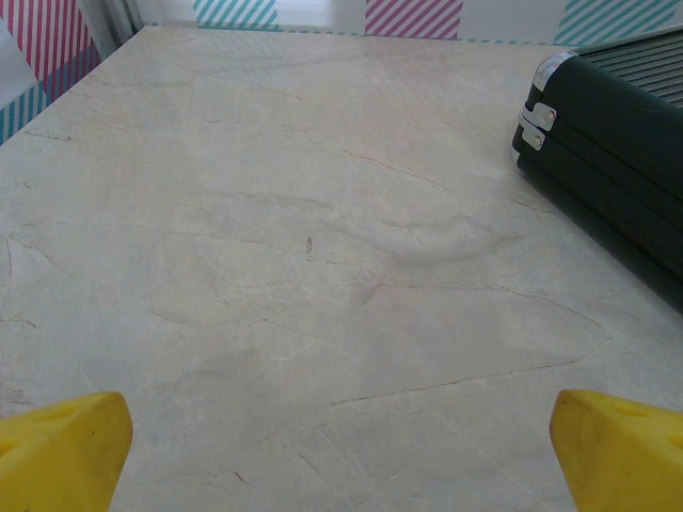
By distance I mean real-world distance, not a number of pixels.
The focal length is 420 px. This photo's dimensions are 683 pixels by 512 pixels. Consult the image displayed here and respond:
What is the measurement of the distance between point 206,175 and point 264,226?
2.35 inches

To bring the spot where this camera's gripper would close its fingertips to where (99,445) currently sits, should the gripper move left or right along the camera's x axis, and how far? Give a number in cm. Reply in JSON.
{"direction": "left", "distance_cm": 4.8}

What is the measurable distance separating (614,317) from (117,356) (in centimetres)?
20.9

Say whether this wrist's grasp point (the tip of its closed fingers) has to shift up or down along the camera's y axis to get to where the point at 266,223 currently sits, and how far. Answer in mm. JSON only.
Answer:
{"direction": "up", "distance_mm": 53}

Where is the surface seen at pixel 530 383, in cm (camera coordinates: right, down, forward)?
(7.5, 4.8, 15.9)

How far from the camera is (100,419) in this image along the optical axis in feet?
0.28

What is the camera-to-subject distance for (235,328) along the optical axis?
17.9 centimetres

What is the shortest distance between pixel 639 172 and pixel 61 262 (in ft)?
0.88

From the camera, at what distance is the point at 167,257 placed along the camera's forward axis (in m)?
0.21

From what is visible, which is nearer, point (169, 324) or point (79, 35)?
point (169, 324)

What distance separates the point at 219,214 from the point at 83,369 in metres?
0.10

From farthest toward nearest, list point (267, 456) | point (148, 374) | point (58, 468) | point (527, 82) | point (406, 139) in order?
point (527, 82) > point (406, 139) > point (148, 374) > point (267, 456) > point (58, 468)

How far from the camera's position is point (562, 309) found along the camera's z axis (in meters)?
0.18

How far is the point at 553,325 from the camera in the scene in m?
0.18

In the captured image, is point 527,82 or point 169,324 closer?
point 169,324

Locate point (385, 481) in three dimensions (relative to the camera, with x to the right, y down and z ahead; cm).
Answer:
(1.7, 7.4, 13.8)

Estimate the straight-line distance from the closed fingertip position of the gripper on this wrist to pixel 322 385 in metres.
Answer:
0.07

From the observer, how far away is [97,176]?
0.25 metres

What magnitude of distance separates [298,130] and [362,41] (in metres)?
0.15

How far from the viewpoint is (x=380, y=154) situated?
260 millimetres

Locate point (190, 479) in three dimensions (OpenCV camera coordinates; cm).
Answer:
(-4.9, 7.5, 14.0)

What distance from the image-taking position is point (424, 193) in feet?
0.77

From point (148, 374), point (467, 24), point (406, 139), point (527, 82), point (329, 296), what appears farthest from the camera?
point (467, 24)

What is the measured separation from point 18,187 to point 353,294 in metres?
0.21

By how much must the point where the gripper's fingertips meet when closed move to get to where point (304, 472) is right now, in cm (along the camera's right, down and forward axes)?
(-1.1, 3.7, 4.8)

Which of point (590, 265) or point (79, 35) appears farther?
point (79, 35)

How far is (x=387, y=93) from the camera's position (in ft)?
1.02
